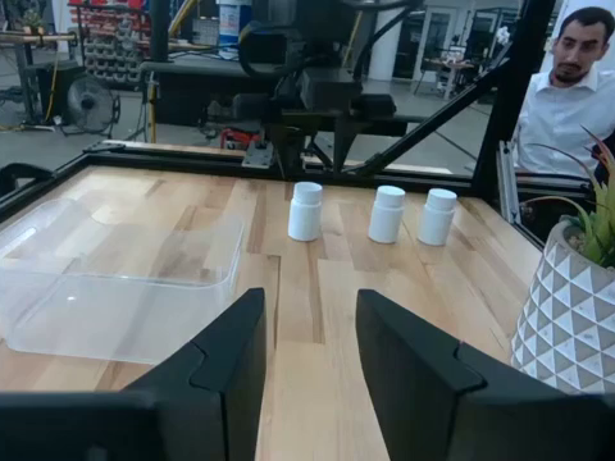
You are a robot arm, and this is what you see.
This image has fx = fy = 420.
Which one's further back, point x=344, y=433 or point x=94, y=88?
point x=94, y=88

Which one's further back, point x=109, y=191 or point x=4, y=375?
point x=109, y=191

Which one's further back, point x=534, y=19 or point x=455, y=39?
point x=455, y=39

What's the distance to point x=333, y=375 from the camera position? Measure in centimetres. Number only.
29.4

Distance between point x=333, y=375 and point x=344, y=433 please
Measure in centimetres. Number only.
4.5

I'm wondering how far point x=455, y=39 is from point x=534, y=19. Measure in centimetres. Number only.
324.6

